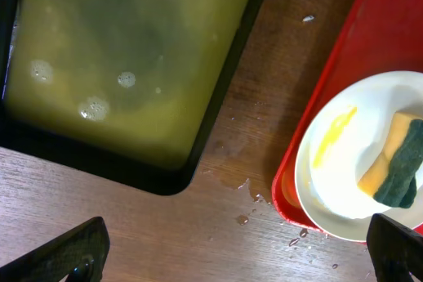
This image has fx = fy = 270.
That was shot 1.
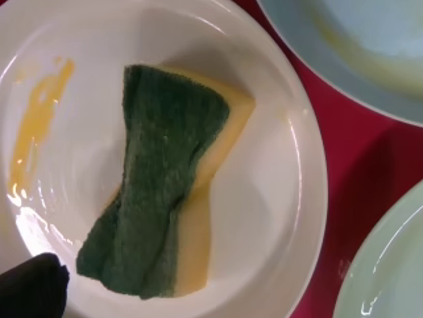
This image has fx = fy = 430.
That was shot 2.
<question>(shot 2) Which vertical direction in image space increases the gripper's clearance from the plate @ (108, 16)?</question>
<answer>down</answer>
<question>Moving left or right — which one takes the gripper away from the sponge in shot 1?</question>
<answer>left</answer>
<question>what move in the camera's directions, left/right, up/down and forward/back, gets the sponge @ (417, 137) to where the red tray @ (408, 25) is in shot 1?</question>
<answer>0.9 cm to the left, 10.5 cm up and 0.2 cm back</answer>
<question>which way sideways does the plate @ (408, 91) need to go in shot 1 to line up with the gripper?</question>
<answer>left</answer>
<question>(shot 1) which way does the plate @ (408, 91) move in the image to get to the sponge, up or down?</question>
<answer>down</answer>
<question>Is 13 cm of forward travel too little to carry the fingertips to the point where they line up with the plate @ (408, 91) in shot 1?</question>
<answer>yep</answer>
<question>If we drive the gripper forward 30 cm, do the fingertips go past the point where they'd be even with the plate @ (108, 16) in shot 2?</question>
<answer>yep</answer>
